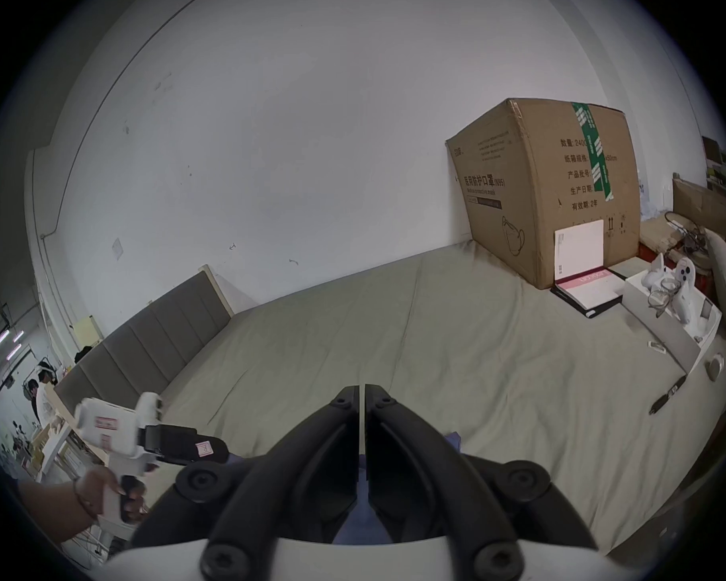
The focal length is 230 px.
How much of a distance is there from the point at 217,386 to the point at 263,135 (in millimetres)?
1149

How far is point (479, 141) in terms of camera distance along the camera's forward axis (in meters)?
0.57

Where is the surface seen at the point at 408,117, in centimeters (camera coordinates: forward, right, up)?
(83.7, 21.6, 80.3)

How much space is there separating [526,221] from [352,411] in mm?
648

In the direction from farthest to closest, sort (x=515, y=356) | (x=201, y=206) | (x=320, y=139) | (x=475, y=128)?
(x=201, y=206) → (x=320, y=139) → (x=475, y=128) → (x=515, y=356)

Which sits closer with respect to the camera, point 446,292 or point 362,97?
point 446,292

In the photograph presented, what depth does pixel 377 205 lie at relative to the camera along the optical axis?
1035 millimetres

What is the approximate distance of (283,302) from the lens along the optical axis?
3.763ft

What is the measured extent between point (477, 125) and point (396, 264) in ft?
2.29

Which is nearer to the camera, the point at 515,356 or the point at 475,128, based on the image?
the point at 515,356

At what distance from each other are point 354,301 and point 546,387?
676 mm

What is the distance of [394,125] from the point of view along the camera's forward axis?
0.86 meters

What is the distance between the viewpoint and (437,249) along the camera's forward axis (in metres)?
1.06

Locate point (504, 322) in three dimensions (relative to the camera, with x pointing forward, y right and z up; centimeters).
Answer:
(45.2, 32.7, -7.3)

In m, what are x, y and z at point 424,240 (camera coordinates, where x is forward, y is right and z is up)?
(1.084, 0.305, 0.250)

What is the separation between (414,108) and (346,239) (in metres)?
0.74

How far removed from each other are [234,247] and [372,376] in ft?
3.73

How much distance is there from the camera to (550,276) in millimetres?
479

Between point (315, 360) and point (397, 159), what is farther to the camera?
point (397, 159)

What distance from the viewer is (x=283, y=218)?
3.569ft

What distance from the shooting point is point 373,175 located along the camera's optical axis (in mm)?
973

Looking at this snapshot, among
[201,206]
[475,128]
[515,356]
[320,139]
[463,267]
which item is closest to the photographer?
[515,356]

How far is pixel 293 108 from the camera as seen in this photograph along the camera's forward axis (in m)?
0.84
